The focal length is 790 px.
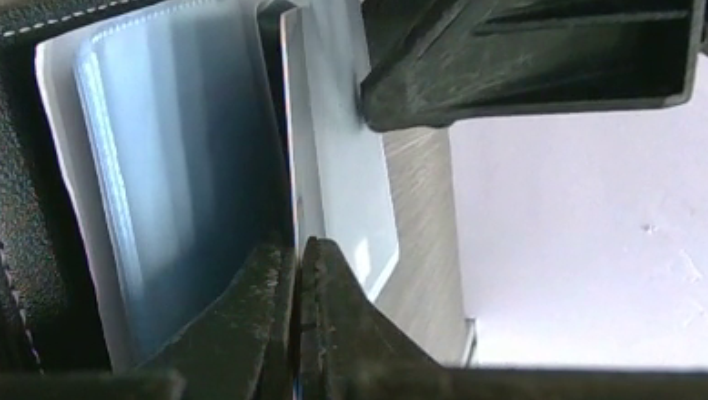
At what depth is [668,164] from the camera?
556 mm

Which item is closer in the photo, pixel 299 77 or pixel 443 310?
pixel 299 77

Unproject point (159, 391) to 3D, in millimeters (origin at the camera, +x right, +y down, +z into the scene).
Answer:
(-9, 8, 35)

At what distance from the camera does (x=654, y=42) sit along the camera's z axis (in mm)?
195

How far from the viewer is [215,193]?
133 mm

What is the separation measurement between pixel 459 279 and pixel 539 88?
1.282ft

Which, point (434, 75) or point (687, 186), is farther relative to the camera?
point (687, 186)

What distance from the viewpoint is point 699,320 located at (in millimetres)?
574

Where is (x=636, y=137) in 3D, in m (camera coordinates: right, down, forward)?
(0.195, -0.044, 0.555)

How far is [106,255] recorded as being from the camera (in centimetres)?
10.6

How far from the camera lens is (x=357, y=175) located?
0.190 m

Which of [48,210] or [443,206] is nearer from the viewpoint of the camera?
[48,210]

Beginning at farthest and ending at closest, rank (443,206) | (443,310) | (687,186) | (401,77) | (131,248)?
(687,186)
(443,206)
(443,310)
(401,77)
(131,248)

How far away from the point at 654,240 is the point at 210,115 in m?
0.496

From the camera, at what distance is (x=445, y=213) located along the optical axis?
527 millimetres

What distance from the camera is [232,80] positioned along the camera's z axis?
0.143 m

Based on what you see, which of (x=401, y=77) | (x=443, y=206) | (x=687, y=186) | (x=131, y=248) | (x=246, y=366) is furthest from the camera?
(x=687, y=186)

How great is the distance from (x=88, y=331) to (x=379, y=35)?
138 millimetres

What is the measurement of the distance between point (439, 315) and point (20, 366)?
384 millimetres

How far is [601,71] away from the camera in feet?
0.659

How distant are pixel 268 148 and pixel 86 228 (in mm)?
56

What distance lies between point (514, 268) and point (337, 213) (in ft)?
1.439

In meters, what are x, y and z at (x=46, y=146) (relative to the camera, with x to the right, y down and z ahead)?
(-0.042, -0.007, 0.104)
